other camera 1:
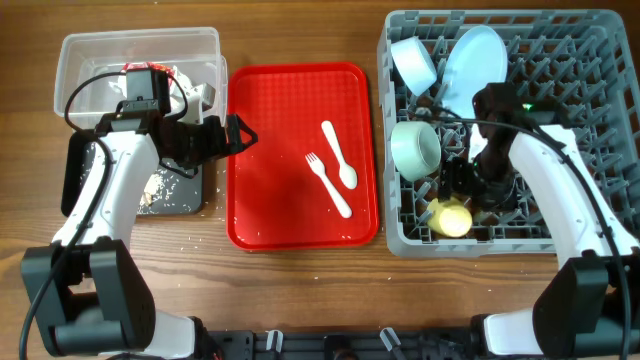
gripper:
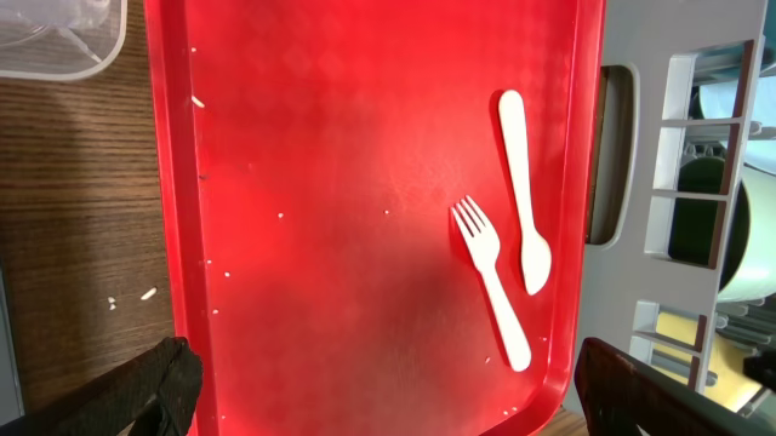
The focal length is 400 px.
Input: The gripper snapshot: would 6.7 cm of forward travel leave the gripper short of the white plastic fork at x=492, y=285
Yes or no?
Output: Yes
